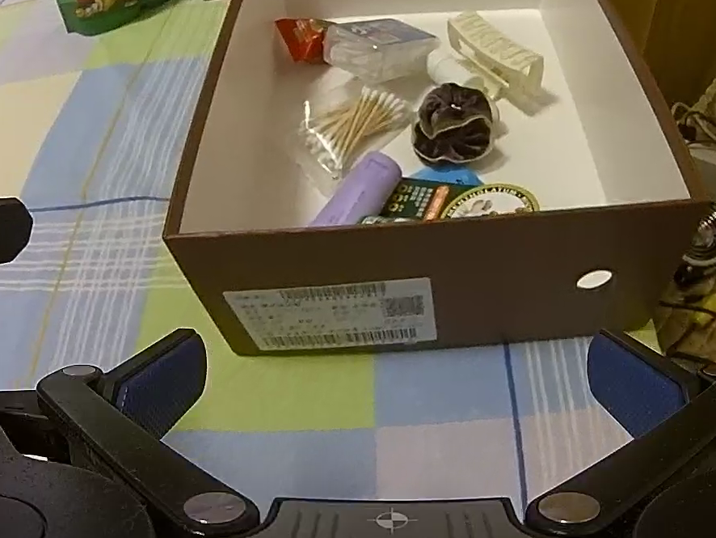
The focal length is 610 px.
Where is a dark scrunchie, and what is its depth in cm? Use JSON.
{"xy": [456, 122], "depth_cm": 38.6}
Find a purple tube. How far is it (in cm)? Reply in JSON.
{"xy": [357, 195], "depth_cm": 37.0}
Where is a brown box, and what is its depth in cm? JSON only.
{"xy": [474, 269], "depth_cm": 26.4}
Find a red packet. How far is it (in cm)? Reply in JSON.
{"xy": [301, 40], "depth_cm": 47.2}
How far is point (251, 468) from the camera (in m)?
0.28
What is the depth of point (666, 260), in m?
0.27
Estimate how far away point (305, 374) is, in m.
0.32
